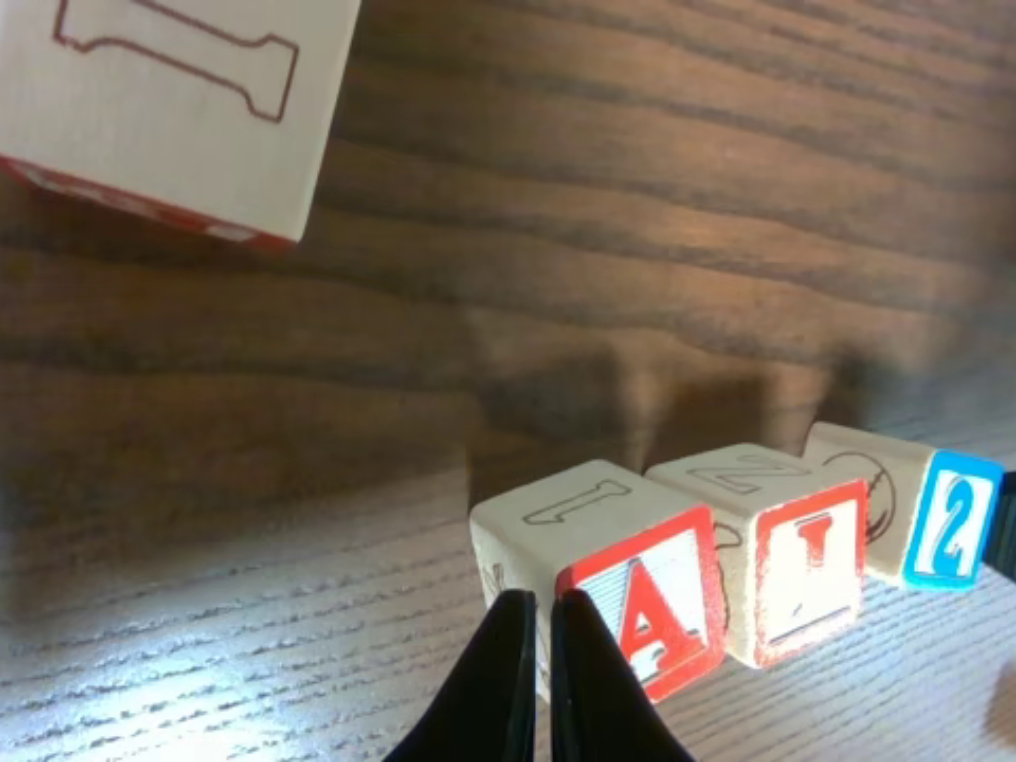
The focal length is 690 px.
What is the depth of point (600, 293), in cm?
12.8
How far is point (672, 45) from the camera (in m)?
0.128
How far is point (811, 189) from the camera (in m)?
0.152
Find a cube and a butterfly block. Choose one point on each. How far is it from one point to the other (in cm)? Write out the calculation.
Cube: at (790, 506), depth: about 11.7 cm
Butterfly block: at (930, 485), depth: about 13.7 cm
Offset in the image plane: about 3.6 cm
Depth offset = 13.7 - 11.7 = 2.0 cm
Straight-line distance = sqrt(offset in the image plane^2 + depth offset^2) = sqrt(3.6^2 + 2.0^2) = 4.1 cm
